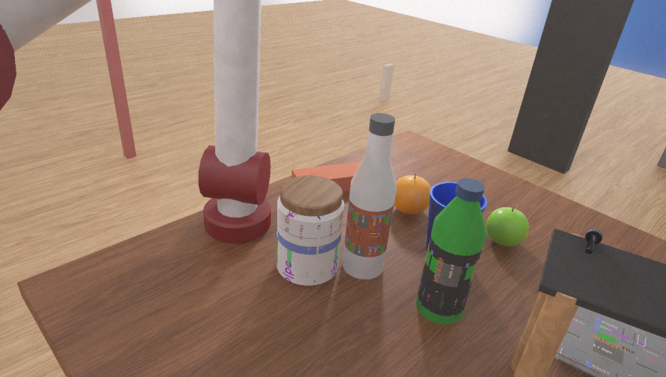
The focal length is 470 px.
Straight-line distance, the bolt located at (592, 239) to the surface at (541, 61): 205.7 centimeters.
Straight-line distance, the jar located at (309, 229) to the surface at (534, 66): 206.2 centimeters.
Straight-line distance, the bottle located at (371, 203) to the surface at (542, 340): 25.3 centimeters.
Straight-line distance, the surface at (7, 95) to the surface at (279, 104): 254.5 centimeters.
Straight-line distance, the surface at (276, 188) to the surface at (140, 214): 113.6 centimeters.
